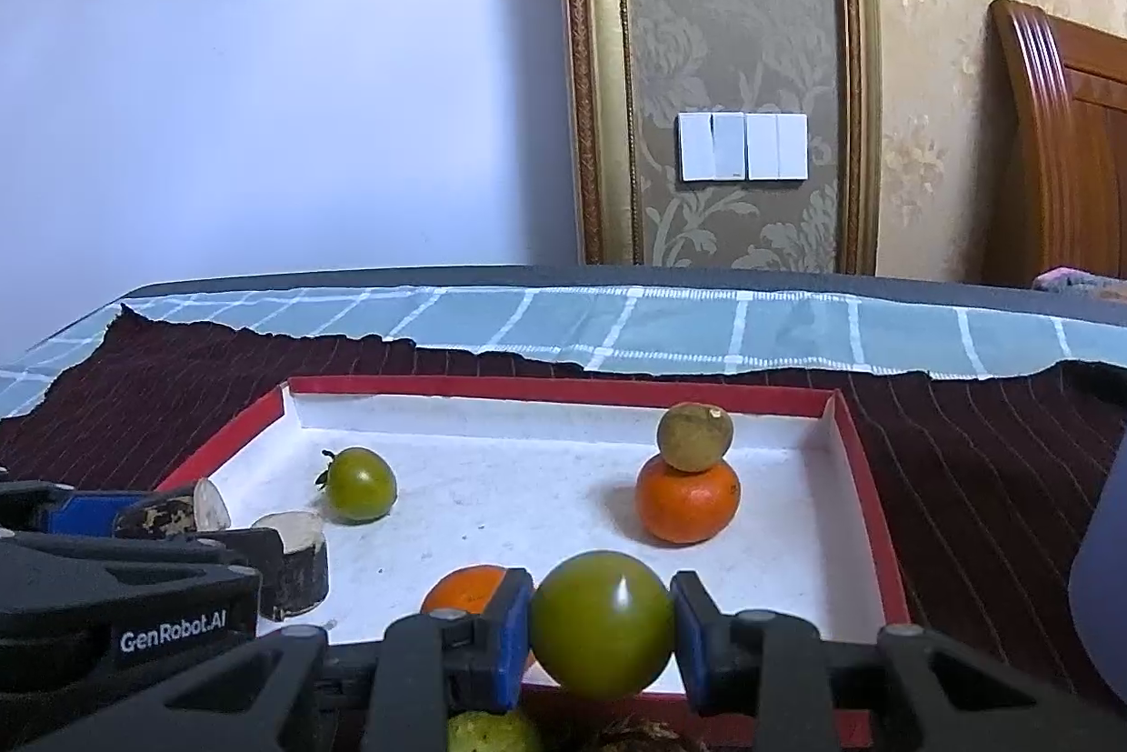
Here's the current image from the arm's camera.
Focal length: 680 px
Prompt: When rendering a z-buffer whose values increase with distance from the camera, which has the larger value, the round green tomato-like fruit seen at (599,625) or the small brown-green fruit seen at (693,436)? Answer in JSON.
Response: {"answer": "the small brown-green fruit"}

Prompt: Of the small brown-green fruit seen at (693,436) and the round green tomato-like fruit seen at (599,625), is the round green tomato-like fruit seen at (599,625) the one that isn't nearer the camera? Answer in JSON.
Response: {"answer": "no"}

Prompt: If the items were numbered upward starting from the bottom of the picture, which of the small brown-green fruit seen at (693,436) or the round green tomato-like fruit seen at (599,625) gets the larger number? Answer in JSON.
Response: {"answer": "the small brown-green fruit"}

